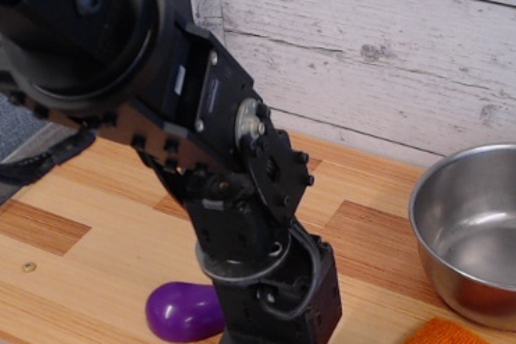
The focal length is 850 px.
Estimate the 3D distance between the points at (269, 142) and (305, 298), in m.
0.067
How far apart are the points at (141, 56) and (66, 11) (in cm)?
2.6
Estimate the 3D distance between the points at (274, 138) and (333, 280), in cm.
7.6
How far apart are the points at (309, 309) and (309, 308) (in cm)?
0.1
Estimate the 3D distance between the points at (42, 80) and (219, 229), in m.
0.118
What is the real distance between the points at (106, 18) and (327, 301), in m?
0.175
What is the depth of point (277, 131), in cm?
31.0
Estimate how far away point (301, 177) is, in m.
0.341
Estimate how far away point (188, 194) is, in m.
0.322
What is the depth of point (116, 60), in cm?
21.5
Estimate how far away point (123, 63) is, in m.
0.215
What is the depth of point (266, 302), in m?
0.349
